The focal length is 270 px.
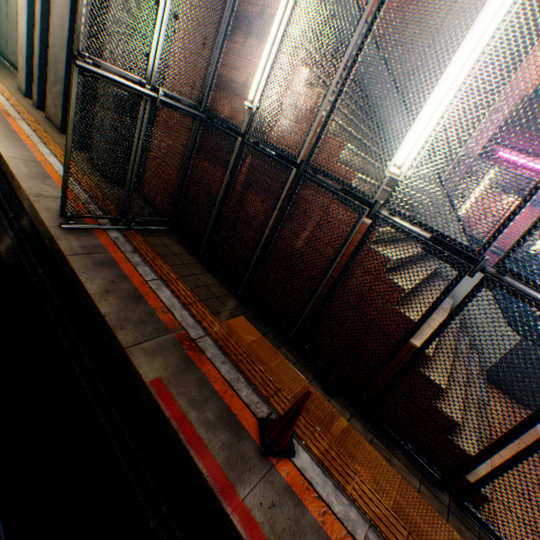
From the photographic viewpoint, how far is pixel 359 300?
153 inches

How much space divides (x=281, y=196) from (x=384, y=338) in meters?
2.49

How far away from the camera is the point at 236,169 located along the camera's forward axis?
4691 millimetres

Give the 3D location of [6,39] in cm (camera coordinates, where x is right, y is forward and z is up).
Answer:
(-1389, 1422, 1215)

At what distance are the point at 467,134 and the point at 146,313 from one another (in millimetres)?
11681

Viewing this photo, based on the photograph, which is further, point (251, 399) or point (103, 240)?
point (103, 240)

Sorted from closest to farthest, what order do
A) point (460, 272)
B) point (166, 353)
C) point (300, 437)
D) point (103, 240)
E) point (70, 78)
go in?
point (460, 272) → point (300, 437) → point (166, 353) → point (103, 240) → point (70, 78)

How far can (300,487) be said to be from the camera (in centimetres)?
271

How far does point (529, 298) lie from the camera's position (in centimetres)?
259

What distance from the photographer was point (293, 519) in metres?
2.45

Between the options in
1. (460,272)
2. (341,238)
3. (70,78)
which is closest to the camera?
(460,272)

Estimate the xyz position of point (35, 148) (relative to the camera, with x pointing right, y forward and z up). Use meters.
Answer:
(-5.99, 6.89, 3.09)

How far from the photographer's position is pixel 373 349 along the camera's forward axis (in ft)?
11.7

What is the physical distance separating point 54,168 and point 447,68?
784cm

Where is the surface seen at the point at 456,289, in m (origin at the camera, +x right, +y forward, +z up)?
(4.49, 6.48, -0.48)

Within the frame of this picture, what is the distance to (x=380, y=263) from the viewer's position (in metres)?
3.39

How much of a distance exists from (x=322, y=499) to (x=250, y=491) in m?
0.77

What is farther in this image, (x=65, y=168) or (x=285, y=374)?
(x=65, y=168)

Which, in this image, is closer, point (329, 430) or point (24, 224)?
point (329, 430)

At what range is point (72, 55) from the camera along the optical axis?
7.81 metres

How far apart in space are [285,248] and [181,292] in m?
1.87

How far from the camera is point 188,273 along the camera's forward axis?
5.02 m

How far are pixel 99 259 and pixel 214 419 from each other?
10.3 ft
